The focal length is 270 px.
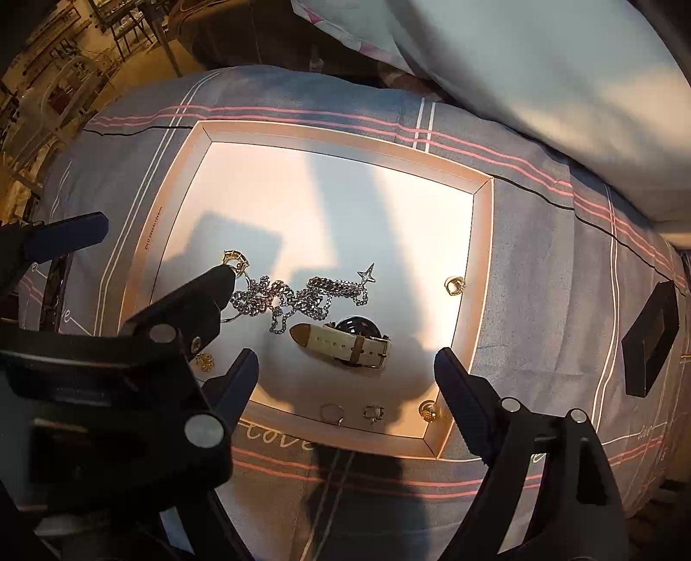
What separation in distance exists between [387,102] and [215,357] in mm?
310

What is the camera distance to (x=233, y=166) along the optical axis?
23.4cm

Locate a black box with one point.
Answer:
(650, 341)

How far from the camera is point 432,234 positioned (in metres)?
0.224

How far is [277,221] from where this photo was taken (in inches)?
8.82

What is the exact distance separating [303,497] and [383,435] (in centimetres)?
10.3

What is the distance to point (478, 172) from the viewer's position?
0.643 ft

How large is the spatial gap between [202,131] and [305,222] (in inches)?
6.13

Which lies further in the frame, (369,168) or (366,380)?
(369,168)

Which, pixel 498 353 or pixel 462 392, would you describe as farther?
pixel 498 353

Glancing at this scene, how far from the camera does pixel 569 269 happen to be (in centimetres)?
21.0

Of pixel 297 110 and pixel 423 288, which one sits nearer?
pixel 423 288

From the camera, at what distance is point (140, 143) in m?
0.246

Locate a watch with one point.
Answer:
(346, 341)

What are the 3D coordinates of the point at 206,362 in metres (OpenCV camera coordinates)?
(-0.121, 0.073, 0.202)

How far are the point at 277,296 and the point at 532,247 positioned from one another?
0.249 metres

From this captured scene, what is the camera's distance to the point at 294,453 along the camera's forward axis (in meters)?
0.195

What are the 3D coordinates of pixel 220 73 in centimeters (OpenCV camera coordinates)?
(-17.9, -29.6, 26.3)

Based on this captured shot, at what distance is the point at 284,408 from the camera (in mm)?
199
